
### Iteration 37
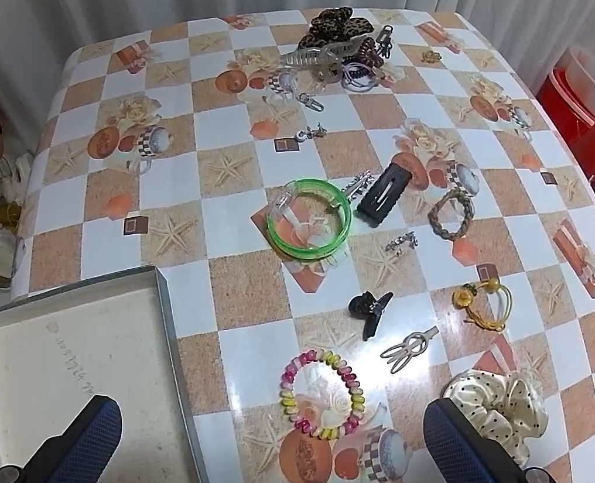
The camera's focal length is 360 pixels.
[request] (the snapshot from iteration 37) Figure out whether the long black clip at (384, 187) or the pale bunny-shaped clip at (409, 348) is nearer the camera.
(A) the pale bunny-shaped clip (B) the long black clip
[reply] (A)

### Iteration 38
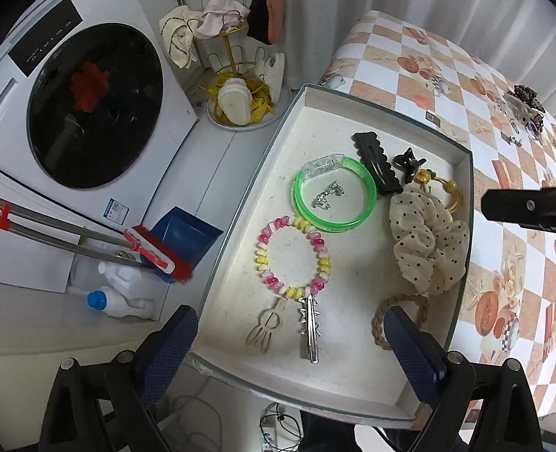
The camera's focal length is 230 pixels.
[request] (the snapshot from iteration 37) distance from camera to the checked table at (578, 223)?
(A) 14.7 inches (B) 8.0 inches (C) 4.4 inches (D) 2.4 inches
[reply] (A)
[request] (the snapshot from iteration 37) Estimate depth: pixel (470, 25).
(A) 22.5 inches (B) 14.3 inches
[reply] (A)
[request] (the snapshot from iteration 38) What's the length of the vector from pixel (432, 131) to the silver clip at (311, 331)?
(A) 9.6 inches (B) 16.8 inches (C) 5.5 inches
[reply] (A)
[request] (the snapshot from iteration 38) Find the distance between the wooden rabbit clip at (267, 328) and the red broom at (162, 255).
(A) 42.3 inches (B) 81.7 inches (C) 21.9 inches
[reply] (C)
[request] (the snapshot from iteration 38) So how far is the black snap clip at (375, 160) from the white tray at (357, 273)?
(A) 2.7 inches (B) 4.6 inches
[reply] (B)
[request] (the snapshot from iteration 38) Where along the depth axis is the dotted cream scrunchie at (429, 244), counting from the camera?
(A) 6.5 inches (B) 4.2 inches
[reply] (A)
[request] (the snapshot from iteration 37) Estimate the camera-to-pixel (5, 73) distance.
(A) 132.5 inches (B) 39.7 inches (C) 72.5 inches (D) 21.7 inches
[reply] (D)
